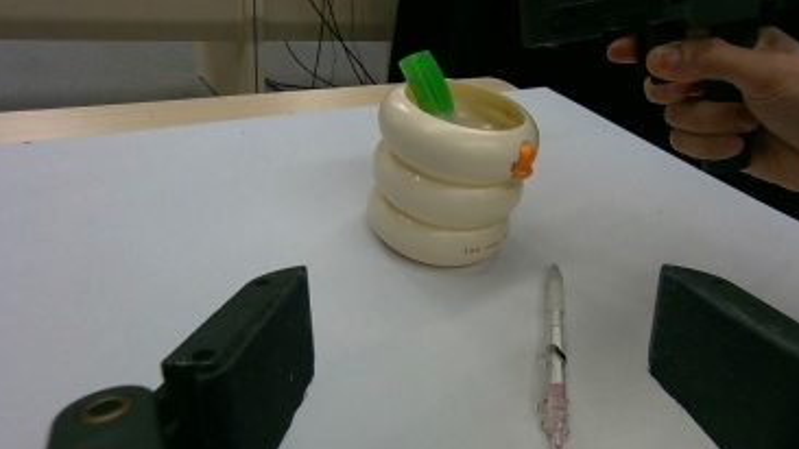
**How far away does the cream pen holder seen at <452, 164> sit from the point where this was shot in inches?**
approximately 10.5 inches

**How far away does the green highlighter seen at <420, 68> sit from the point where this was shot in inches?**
approximately 11.4 inches

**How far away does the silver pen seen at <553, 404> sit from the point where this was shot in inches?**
approximately 9.6 inches

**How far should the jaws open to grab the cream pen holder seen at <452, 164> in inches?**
approximately 3.7 inches

